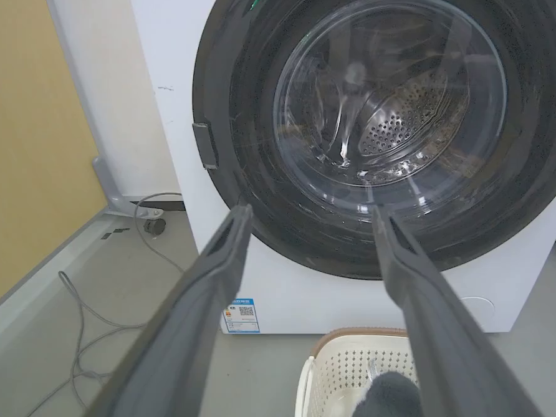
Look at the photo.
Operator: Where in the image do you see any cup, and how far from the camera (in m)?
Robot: not in frame
